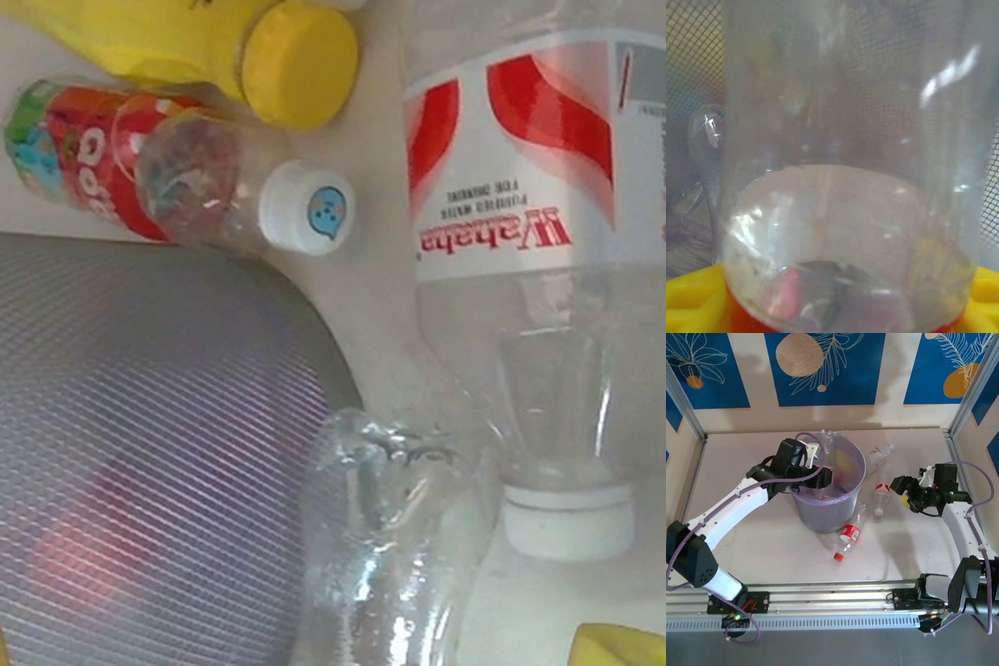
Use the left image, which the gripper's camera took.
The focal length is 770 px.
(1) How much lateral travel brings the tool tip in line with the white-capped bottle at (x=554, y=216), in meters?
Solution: 0.057 m right.
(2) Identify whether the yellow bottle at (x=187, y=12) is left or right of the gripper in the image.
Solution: Left.
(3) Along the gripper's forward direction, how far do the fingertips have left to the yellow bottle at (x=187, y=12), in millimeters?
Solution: Approx. 236 mm.
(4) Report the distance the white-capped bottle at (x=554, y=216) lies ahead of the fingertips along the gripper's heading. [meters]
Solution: Approx. 0.093 m.
